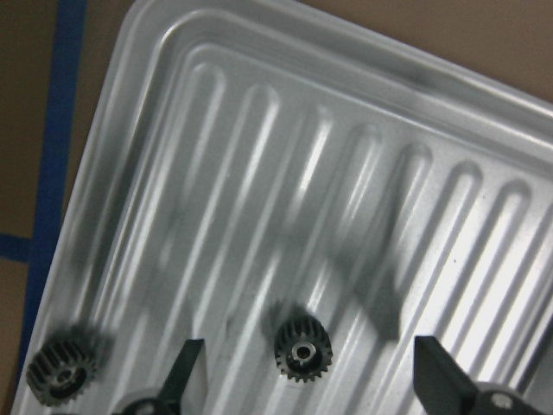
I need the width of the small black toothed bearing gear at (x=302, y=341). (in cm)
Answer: 2.1 cm
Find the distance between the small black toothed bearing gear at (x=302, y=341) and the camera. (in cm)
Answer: 14.8 cm
